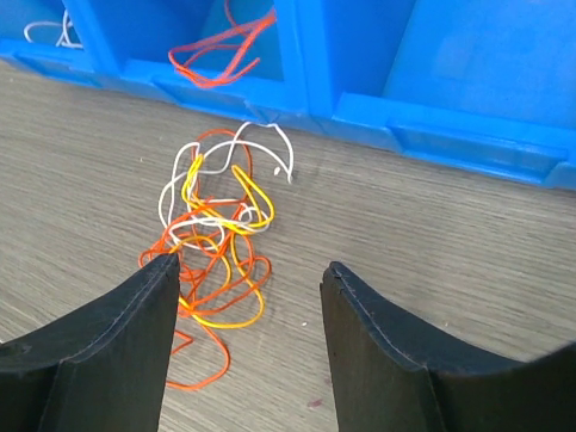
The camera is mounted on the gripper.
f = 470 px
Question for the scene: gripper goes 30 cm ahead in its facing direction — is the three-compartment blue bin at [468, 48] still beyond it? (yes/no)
no
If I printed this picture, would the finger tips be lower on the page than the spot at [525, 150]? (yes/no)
yes
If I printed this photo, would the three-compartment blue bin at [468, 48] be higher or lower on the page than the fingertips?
higher
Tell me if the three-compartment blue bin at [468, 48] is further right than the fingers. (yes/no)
yes
